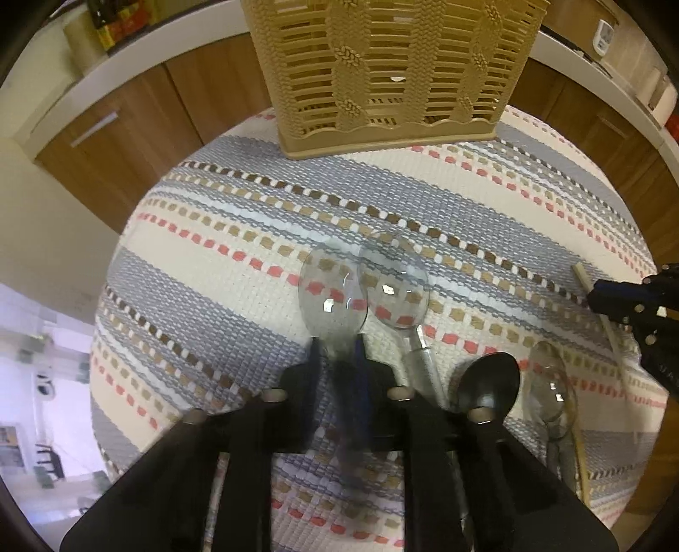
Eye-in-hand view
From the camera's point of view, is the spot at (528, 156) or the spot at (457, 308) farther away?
the spot at (528, 156)
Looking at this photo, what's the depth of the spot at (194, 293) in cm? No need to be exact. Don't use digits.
fifteen centimetres
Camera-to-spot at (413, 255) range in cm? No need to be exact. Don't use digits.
fifteen centimetres
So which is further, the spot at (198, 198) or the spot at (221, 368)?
the spot at (198, 198)
